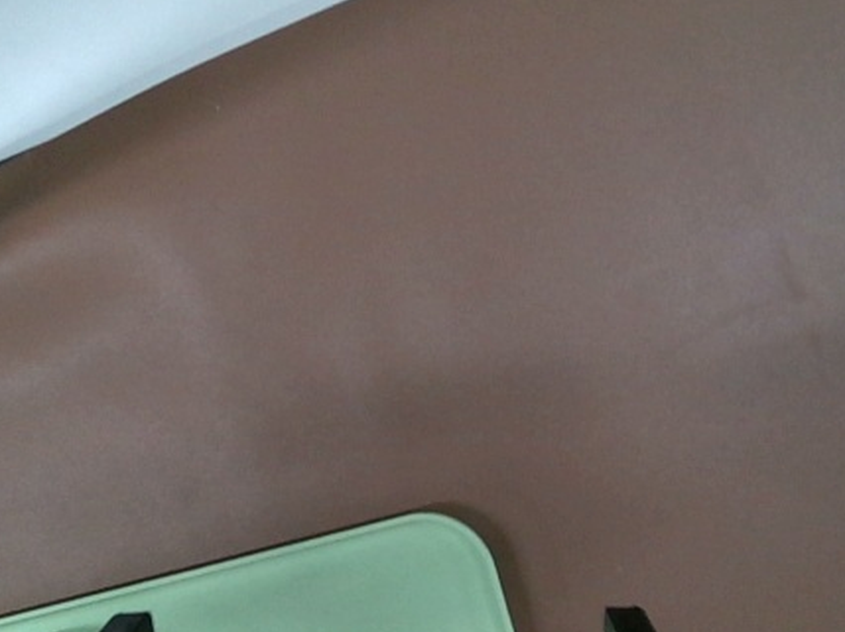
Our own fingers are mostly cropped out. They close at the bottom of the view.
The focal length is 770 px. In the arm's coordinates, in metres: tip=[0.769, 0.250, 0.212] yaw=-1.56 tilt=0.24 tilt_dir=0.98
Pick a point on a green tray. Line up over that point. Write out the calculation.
Green tray: at (402, 589)
Spot straight below the gripper: (492, 474)
Gap right in the image ≈ -0.045 m
Gap up in the image ≈ -0.058 m
Image right, in the arm's axes = (cos(yaw), sin(yaw)) = (cos(-1.56), sin(-1.56)) = (0.011, -1.000)
Image up, in the arm's axes = (-sin(yaw), cos(yaw)) = (1.000, 0.011)
Move = gap right × image right + gap up × image up = -0.045 × (0.011, -1.000) + (-0.058) × (1.000, 0.011) = (-0.058, 0.044) m
New position = tip + move = (0.769, 0.250) + (-0.058, 0.044) = (0.711, 0.294) m
Length of the move = √((-0.058)² + 0.044²) = 0.073 m
Already lined up (within 0.02 m)? 0.073 ≥ 0.02, so no
